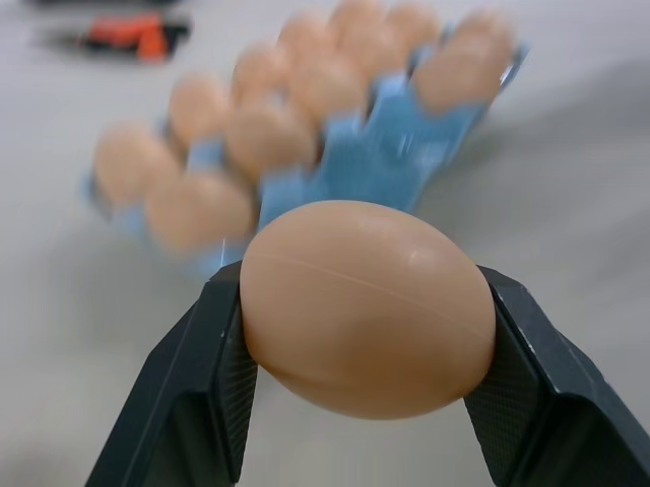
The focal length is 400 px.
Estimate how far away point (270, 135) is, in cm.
16.3
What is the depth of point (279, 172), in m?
0.164
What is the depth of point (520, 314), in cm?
7.0
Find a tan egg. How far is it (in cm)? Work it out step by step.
Position in the image: (201, 210)
Edge pixels: (149, 228), (249, 193)
Span in the image = √((249 − 149)² + (228 − 193)²) = 106 px
Real span ≈ 4.1 cm
Distance from the camera = focal length × real span / span in the image = 400 × 4.1 / 106 = 15.5 cm
